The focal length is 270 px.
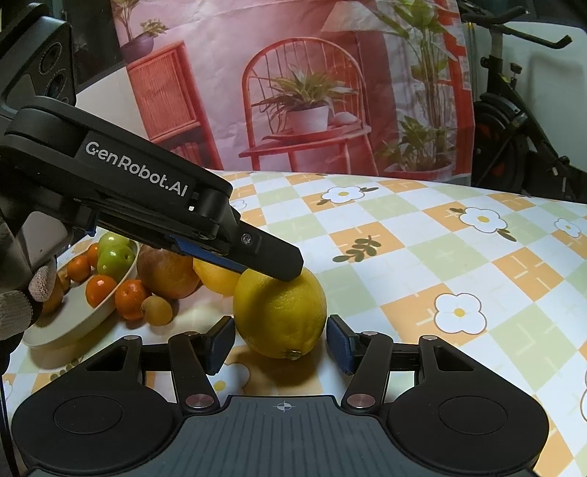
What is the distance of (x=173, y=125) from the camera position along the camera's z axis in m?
0.755

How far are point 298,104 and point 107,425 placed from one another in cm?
90.9

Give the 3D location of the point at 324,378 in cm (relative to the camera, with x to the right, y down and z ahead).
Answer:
(2.5, 7.0, 14.4)

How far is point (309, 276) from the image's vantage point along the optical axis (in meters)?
0.139

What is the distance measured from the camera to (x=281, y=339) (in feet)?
0.412

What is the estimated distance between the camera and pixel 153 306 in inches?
7.87

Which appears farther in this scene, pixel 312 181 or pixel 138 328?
pixel 312 181

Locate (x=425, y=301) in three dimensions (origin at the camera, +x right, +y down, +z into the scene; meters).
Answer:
(0.100, 0.031, 0.170)

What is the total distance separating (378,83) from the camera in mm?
756

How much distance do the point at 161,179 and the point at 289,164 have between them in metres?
0.872

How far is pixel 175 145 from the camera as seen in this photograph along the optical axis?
2.597 ft

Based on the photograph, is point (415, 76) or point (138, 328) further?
point (415, 76)

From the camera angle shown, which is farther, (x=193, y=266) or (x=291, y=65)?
(x=291, y=65)

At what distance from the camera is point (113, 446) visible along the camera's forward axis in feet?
0.116

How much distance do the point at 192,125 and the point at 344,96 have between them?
0.505m

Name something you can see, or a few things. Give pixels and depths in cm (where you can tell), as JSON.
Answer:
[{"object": "yellow lemon", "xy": [281, 312], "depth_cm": 12.5}, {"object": "small brown fruit", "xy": [158, 310], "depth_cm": 20.1}, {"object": "cream bowl", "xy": [73, 327]}]

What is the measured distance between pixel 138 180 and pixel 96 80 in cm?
137.5

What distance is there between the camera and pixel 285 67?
70.6cm
